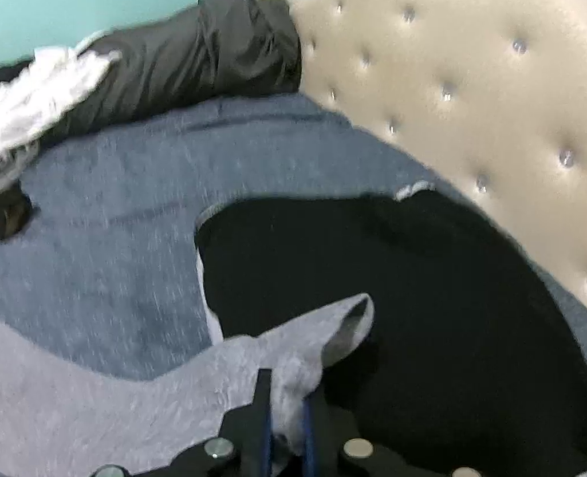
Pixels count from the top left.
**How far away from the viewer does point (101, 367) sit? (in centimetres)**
Approximately 26.4 cm.

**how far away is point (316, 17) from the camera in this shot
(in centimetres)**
The depth is 65.2 cm.

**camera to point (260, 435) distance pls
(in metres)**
Somewhere near 0.081 m.

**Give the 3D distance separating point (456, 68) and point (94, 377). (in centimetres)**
Straight line: 53.5 cm.

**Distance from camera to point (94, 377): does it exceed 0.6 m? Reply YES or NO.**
NO

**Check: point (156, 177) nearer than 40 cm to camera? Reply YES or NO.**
NO

